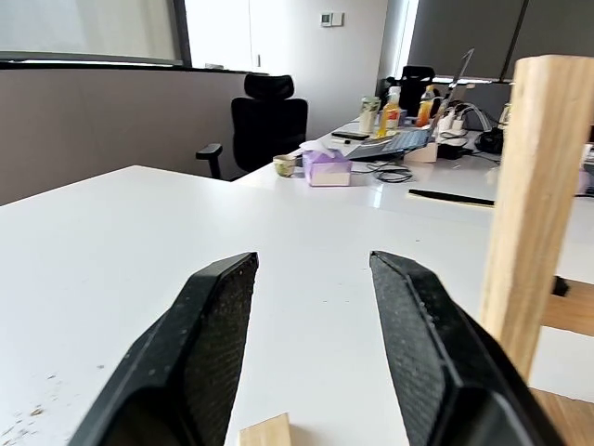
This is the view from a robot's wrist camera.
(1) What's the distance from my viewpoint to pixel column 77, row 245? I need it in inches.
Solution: 14.8 in
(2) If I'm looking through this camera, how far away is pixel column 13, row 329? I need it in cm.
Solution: 25.4 cm
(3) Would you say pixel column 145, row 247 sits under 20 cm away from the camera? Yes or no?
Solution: No
